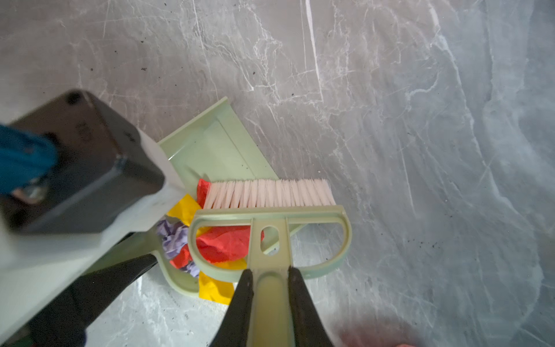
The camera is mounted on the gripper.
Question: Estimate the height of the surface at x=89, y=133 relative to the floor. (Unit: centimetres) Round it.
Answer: Approximately 13 cm.

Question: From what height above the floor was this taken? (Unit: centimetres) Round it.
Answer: Approximately 18 cm.

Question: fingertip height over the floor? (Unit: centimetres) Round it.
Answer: Approximately 8 cm.

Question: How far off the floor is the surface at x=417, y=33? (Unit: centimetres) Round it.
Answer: Approximately 0 cm.

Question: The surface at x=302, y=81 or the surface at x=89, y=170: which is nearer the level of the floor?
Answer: The surface at x=302, y=81.

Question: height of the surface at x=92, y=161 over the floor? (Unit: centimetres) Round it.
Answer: Approximately 13 cm.

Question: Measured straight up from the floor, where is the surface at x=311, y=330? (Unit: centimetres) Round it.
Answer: Approximately 12 cm.

